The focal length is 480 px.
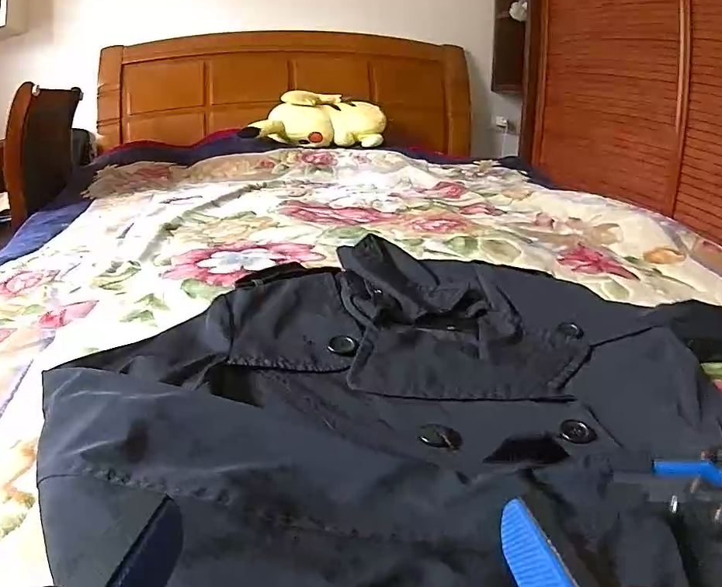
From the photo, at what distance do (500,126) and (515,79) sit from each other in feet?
0.807

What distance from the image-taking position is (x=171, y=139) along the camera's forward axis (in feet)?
5.097

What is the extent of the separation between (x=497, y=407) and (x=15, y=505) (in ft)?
0.989

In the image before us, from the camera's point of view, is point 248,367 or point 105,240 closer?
point 248,367

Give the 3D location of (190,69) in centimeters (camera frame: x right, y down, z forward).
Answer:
(-59.1, -83.5, 153.1)

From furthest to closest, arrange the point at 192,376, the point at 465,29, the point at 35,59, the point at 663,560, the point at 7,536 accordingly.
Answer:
the point at 465,29
the point at 35,59
the point at 192,376
the point at 7,536
the point at 663,560

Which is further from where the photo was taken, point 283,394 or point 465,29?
point 465,29

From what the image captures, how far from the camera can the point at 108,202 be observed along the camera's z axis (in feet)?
3.255

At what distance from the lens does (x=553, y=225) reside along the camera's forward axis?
2.963ft

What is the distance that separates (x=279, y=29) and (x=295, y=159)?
683mm

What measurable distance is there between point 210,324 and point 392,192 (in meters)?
0.875

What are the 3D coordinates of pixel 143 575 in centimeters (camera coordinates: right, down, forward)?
(-4.2, 5.2, 7.3)

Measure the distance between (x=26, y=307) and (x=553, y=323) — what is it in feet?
1.836

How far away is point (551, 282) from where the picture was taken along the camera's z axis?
489mm

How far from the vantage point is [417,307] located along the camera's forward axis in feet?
1.396

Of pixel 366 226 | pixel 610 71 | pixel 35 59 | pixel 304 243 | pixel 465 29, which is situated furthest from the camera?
pixel 465 29

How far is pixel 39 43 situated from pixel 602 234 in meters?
1.963

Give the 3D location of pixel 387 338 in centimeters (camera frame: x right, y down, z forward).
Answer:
(1.9, 3.3, 35.3)

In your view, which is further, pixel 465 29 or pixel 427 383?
pixel 465 29

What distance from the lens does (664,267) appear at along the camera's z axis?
685 millimetres

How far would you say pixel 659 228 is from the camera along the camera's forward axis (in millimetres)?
786

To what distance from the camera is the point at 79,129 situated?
4.716 ft

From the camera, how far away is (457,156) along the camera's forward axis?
1.851m
